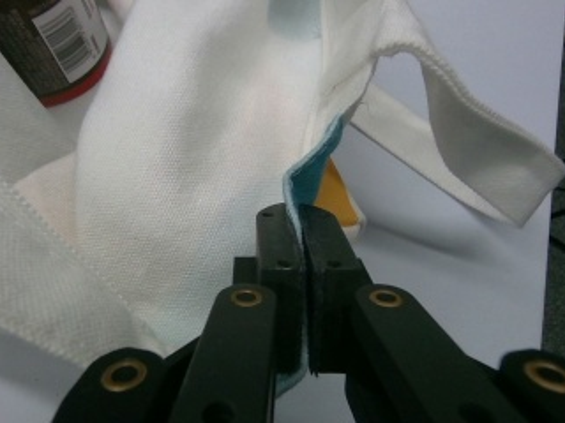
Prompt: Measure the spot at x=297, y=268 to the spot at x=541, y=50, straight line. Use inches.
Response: around 8.7 inches

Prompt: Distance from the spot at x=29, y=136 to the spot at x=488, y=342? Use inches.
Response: around 7.8 inches

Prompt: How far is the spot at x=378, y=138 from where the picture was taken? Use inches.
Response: around 7.3 inches

